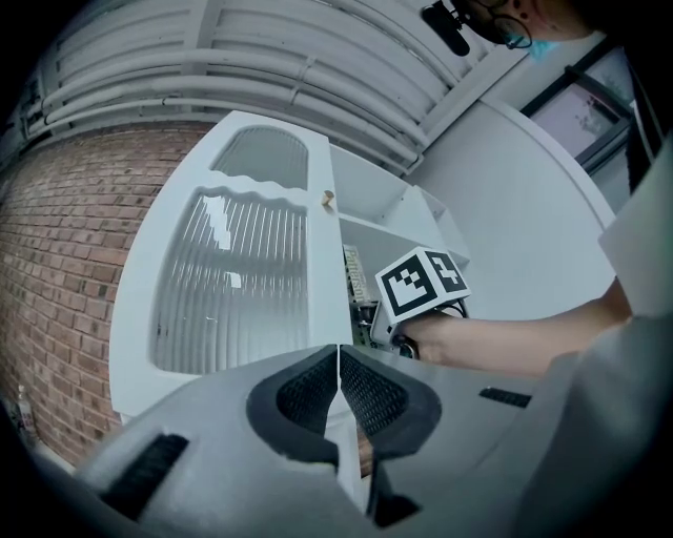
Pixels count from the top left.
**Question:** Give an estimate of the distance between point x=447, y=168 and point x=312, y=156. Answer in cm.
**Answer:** They're about 128.4 centimeters apart.

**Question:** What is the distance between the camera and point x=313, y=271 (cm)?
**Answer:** Its depth is about 21.6 centimeters.

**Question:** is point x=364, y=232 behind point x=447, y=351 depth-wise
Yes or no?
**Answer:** Yes

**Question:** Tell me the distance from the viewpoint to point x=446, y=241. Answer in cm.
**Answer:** Roughly 70.9 centimeters.

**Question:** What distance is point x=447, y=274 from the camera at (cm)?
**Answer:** It's about 15.3 centimeters away.

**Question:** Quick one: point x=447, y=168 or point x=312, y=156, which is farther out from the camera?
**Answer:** Point x=447, y=168 is farther.

